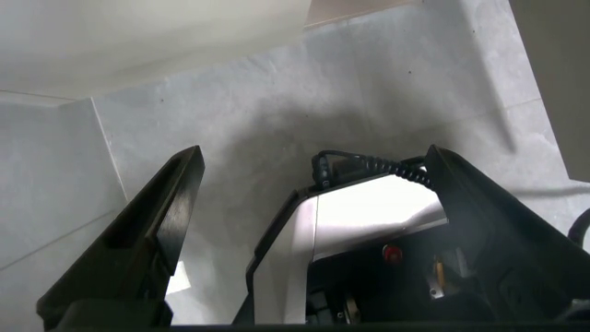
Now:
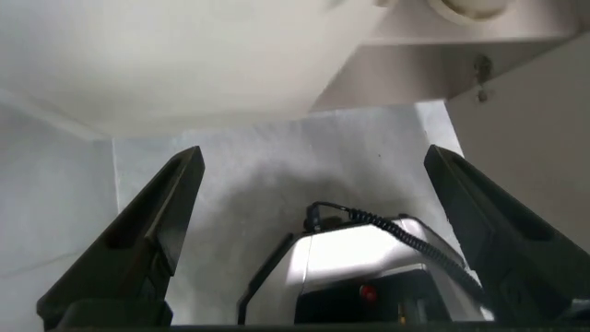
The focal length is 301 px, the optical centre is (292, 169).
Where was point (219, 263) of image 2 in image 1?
[233, 217]
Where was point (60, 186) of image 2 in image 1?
[26, 167]
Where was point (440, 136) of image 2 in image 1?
[496, 33]
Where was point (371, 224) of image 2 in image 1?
[393, 175]
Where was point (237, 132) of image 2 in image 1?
[227, 67]
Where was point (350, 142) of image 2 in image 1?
[371, 59]
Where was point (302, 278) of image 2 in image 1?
[311, 244]
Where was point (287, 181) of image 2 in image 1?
[295, 119]
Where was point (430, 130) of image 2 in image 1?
[482, 26]
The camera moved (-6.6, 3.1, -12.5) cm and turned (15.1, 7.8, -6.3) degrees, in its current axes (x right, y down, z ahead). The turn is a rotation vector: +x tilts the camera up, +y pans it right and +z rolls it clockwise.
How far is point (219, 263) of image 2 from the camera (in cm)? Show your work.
Same point in image 1: (233, 217)
Lens distortion: small
Without the rotation = (233, 217) rotated by (-15.1, -7.8, 6.3) degrees = (172, 297)
Disparity in x = 172 − 219 = -47 px
Pixels from centre = 172 − 292 = -120 px
Depth = (focal length × move right − pixels from centre × move ahead) ÷ disparity = (301 × (-6.6) − (-120) × (-12.5)) ÷ (-47) = (-1986.6 − 1500) ÷ (-47) = -3486.6 ÷ (-47) = 74.2 cm
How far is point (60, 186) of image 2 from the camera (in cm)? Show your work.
Same point in image 1: (26, 167)
Lens distortion: small
Without the rotation = (26, 167) rotated by (-15.1, -7.8, 6.3) degrees = (-67, 216)
Disparity in x = -67 − 60 = -127 px
Pixels from centre = -67 − 292 = -359 px
Depth = (focal length × move right − pixels from centre × move ahead) ÷ disparity = (301 × (-6.6) − (-359) × (-12.5)) ÷ (-127) = (-1986.6 − 4487.5) ÷ (-127) = -6474.1 ÷ (-127) = 51.0 cm
